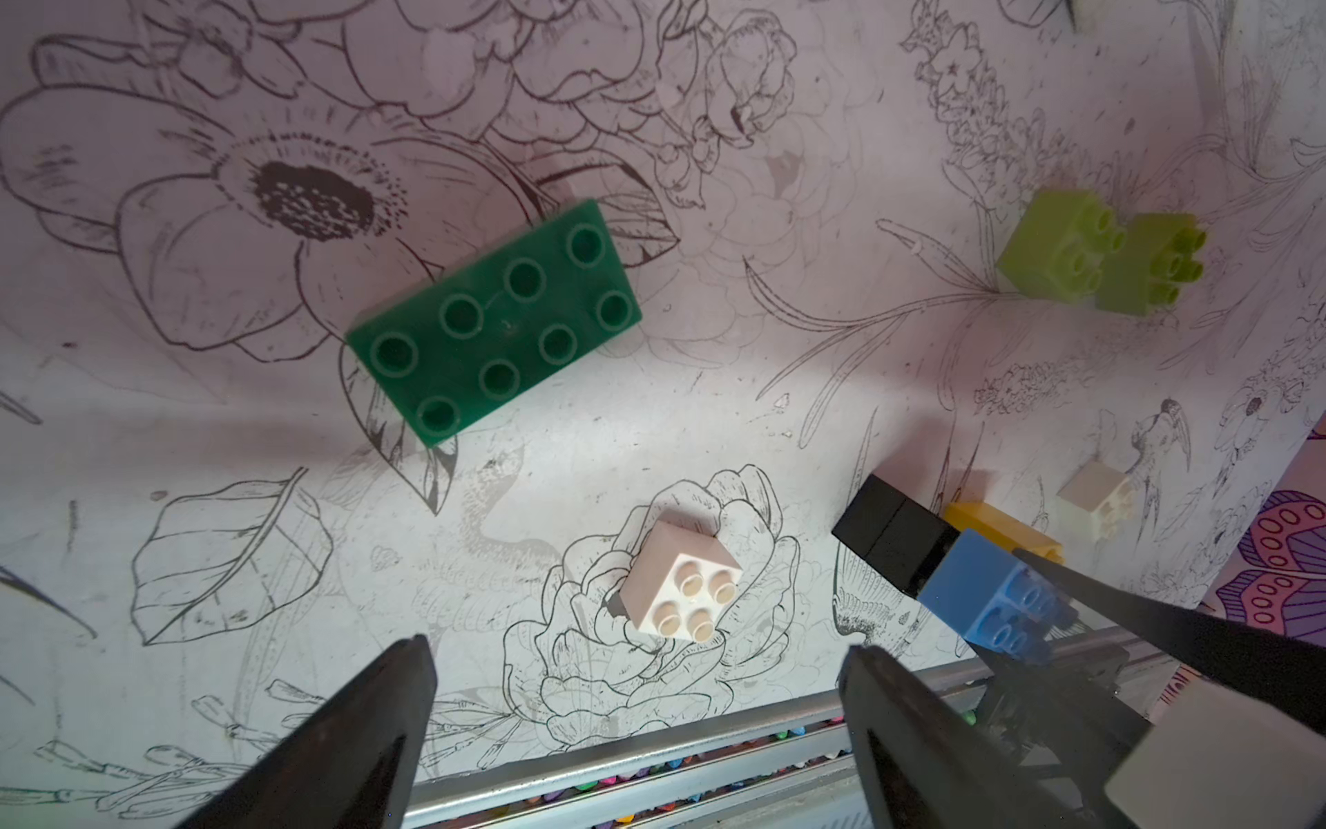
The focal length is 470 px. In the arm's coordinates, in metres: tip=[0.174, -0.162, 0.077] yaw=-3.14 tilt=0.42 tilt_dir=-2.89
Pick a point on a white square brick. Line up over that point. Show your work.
White square brick: at (679, 588)
Going straight down, the gripper lands at: (560, 496)
Error right in the picture: about 0.033 m
Error up in the picture: about -0.029 m
Picture right, in the arm's axes = (cos(yaw), sin(yaw)) = (cos(-3.14), sin(-3.14)) = (-1.000, -0.002)
Picture up, in the arm's axes = (-sin(yaw), cos(yaw)) = (0.002, -1.000)
Move = error right * picture right + error up * picture up = 0.033 * (-1.000, -0.002) + (-0.029) * (0.002, -1.000) = (-0.033, 0.029) m
New position = tip + move = (0.174, -0.162) + (-0.033, 0.029) = (0.141, -0.133) m
Length of the move = sqrt((-0.033)^2 + 0.029^2) = 0.044 m
Lined up to begin with (within 0.02 m)? 0.044 >= 0.02, so no
